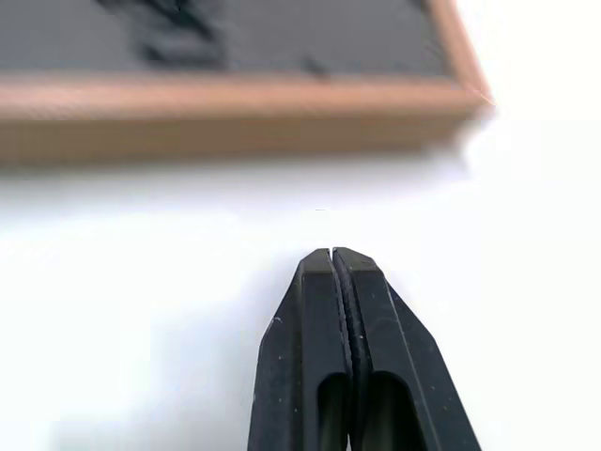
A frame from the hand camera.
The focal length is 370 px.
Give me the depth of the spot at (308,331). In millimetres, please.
The depth is 63 millimetres.
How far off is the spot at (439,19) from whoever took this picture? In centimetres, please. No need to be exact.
12 centimetres.
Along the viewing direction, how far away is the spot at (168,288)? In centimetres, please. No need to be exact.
The depth is 10 centimetres.
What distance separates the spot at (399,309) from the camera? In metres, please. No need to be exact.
It's about 0.07 metres away.
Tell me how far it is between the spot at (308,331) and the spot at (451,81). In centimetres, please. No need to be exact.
Straight line: 9 centimetres.
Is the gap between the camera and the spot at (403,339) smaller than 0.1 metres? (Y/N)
Y
